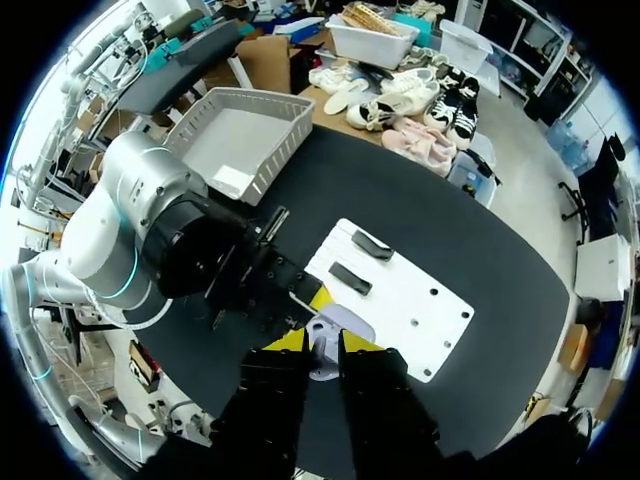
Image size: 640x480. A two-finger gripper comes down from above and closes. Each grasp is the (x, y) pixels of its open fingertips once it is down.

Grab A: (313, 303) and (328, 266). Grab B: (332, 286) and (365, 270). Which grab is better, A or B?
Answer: B

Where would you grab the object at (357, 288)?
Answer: [[342, 290], [357, 267]]

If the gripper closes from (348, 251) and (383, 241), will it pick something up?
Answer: Yes

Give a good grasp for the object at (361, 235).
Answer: [[363, 258], [377, 237]]

